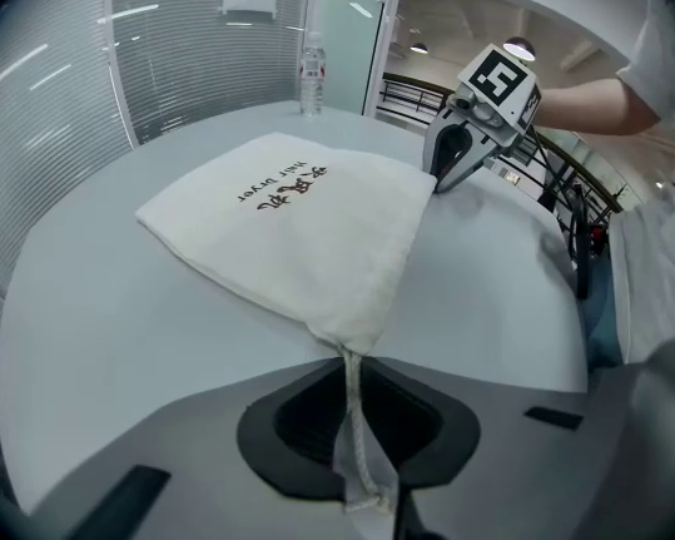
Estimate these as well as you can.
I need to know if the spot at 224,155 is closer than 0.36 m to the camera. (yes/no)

Yes.

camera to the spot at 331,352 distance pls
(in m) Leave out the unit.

0.119

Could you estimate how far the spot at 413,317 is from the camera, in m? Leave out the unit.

0.126

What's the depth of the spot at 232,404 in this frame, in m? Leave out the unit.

0.100

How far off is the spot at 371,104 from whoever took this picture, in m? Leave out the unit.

1.519

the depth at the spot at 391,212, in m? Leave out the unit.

0.180

